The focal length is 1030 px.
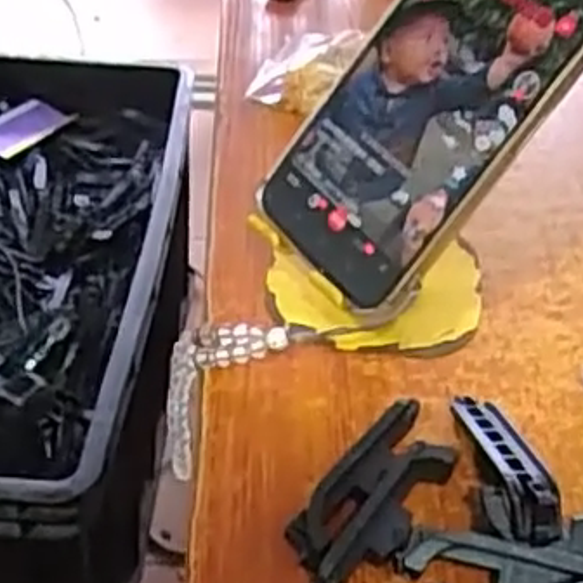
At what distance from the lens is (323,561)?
331mm

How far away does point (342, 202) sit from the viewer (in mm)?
403

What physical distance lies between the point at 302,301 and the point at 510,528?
0.139 m

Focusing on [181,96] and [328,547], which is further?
[181,96]

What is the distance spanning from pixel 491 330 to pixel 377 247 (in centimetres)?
7.5

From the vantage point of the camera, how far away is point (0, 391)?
31.94 inches

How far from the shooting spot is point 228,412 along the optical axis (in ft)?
1.294

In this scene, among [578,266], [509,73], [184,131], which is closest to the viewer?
[509,73]

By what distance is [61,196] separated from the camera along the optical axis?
1.030 metres

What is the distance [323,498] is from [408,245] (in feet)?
0.315

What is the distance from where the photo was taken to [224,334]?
16.19 inches

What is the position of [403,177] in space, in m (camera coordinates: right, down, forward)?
(0.042, -0.043, 0.389)

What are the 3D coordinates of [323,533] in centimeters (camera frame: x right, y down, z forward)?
(1.0, 7.6, 33.9)

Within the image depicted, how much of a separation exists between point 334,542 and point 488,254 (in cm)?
18.7

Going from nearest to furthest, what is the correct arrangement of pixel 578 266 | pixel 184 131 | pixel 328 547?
pixel 328 547 < pixel 578 266 < pixel 184 131

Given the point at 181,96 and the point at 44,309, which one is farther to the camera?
the point at 181,96

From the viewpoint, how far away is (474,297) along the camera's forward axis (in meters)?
0.447

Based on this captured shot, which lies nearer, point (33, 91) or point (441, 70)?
point (441, 70)

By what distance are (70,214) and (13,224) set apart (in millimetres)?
56

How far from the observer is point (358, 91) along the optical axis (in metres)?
0.401

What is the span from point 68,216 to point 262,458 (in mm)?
667

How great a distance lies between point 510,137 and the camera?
36.7 centimetres

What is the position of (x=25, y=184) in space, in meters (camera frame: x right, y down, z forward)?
(-0.267, -0.108, 1.045)
